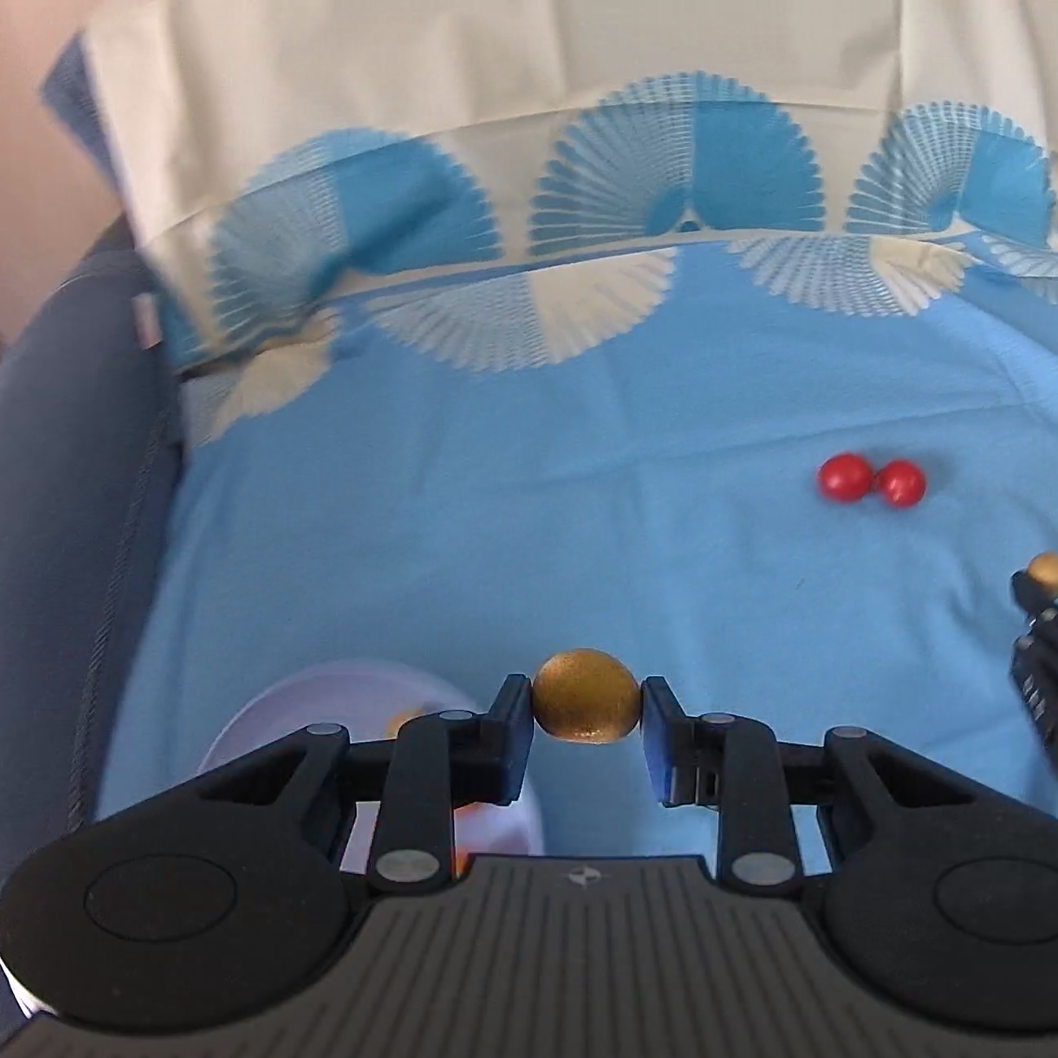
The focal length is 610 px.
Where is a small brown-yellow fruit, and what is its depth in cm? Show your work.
Location: (587, 694)
Edge pixels: (586, 649), (586, 743)
Size in the image = 743 - 649 = 94 px
Actual size ≈ 2.2 cm
Distance from the camera = focal length * actual size / size in the image = 610 * 2.2 / 94 = 14.3 cm
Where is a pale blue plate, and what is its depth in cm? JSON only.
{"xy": [281, 717], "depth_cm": 29.1}
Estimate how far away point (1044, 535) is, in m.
0.315
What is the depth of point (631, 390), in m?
0.414
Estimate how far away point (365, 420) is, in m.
0.426
